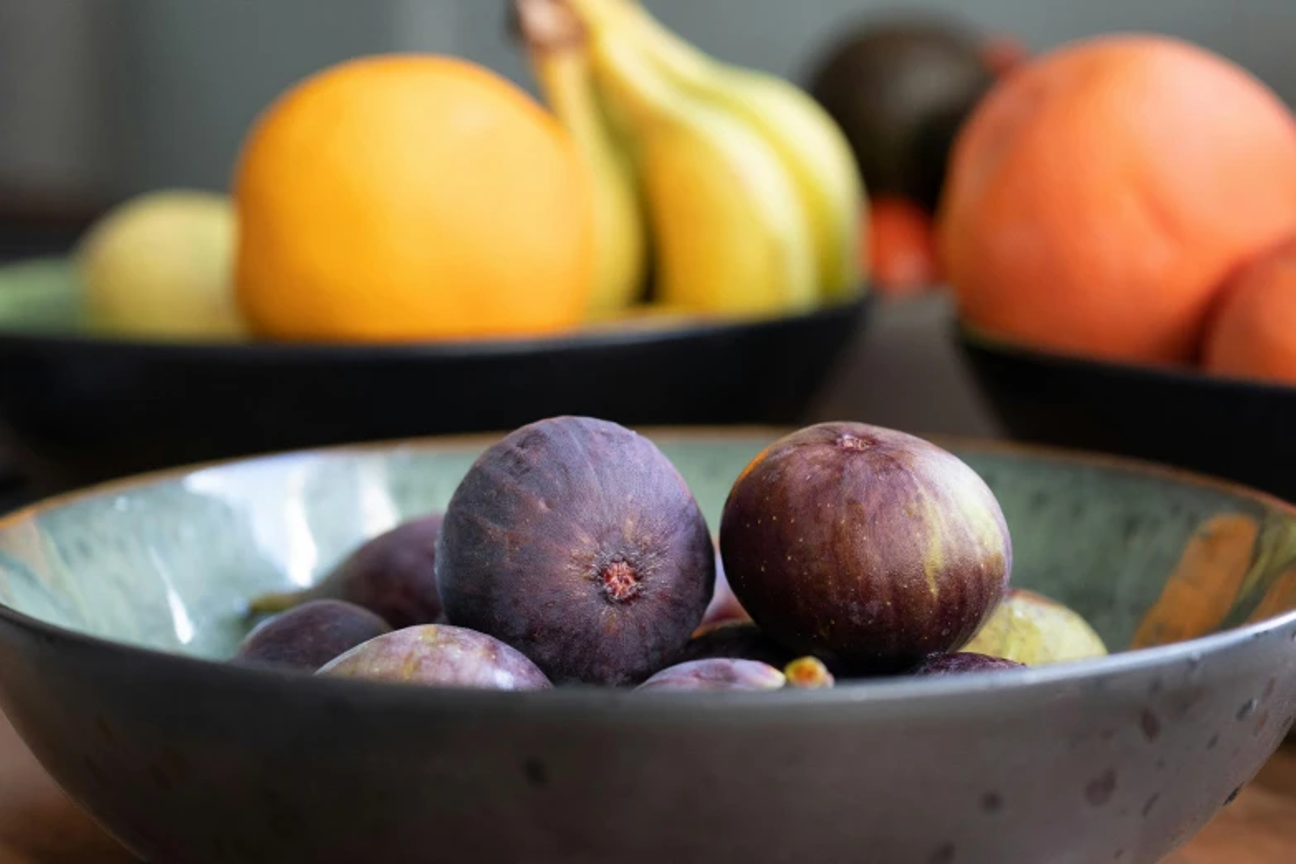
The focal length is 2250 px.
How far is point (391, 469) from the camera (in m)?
0.467
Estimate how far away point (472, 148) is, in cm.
60.3
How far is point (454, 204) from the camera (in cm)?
59.3
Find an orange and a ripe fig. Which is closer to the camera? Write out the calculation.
Orange: at (409, 207), depth ≈ 59.0 cm
Ripe fig: at (863, 547), depth ≈ 34.3 cm
Depths: 34.3 < 59.0
Closer to the camera: ripe fig
